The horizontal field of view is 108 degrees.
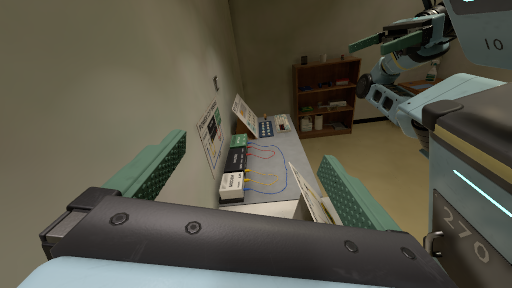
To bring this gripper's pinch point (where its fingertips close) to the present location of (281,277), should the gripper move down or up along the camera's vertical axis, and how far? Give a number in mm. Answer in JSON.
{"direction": "down", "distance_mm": 27}

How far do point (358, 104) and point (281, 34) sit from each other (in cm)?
156.6

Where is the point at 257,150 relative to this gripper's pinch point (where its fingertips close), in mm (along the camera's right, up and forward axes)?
(11, -38, 1146)

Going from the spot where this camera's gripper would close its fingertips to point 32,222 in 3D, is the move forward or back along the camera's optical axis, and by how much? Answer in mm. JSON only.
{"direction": "forward", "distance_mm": 70}

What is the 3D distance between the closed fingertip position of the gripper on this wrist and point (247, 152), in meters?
1.133

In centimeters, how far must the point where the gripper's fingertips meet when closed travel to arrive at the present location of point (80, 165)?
30.2

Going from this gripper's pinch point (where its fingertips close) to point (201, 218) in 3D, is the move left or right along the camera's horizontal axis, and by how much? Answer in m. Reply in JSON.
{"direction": "left", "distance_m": 0.017}

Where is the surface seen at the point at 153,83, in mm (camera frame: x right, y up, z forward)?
(-278, 164, 505)

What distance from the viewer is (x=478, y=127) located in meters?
0.254

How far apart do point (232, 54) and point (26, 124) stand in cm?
210.1

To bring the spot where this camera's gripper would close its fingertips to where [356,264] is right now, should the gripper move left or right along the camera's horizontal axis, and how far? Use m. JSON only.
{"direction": "right", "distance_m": 0.030}

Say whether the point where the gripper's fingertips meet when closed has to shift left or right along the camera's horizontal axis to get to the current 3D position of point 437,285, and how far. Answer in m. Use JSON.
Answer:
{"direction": "right", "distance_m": 0.053}

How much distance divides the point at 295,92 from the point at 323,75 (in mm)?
499

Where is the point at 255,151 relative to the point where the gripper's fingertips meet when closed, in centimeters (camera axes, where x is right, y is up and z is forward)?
(-0.3, -4.4, 113.8)

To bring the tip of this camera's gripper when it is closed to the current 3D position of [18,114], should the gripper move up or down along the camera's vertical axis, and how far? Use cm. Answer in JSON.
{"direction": "up", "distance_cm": 4.3}

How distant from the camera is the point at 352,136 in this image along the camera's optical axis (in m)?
2.737

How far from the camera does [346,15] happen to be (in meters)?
2.308

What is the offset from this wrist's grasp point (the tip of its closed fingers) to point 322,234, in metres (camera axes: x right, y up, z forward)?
(0.023, -0.023, -0.090)

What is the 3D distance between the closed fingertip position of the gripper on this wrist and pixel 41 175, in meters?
0.287

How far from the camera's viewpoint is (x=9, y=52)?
8.67 inches
